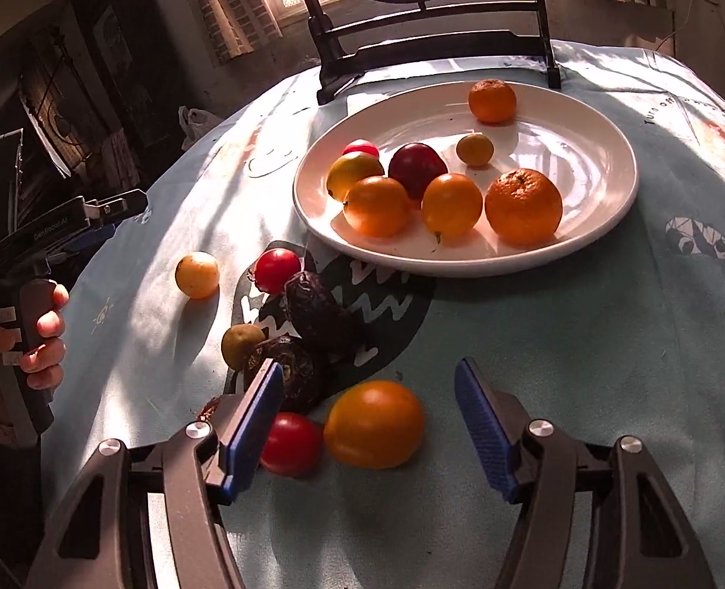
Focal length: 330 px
Subtracting the depth of the orange fruit at pixel (374, 424) from that of the white plate at pixel (590, 167) gives 73 millimetres.
From the lens, point (152, 404) is about 195 millimetres away.
Depth-wise, of point (330, 383) and point (517, 91), the nearer is point (330, 383).
The camera sees the dark fruit at pixel (316, 314) at a depth of 150 millimetres.
The camera is separated from point (197, 226) by 324 millimetres.
A straight line from the orange fruit at pixel (374, 424) to the white plate at pixel (590, 167) would be 227 millimetres long.
From the lens, point (465, 113) is about 282 millimetres away.
